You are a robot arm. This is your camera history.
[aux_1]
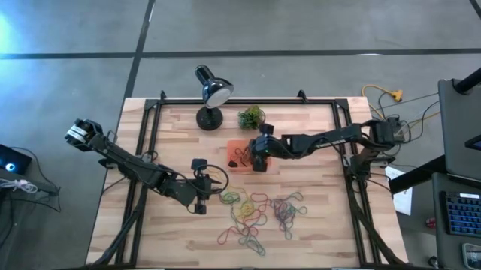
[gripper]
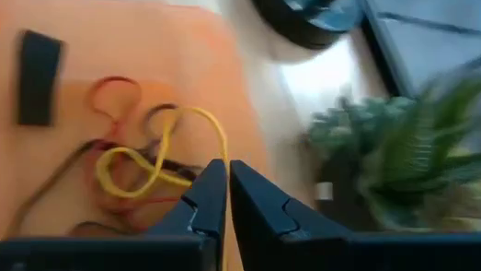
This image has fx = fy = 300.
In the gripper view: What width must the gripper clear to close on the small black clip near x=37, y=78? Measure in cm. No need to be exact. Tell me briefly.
2cm or so.
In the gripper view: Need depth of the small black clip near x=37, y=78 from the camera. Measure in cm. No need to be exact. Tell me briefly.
That's 15cm.
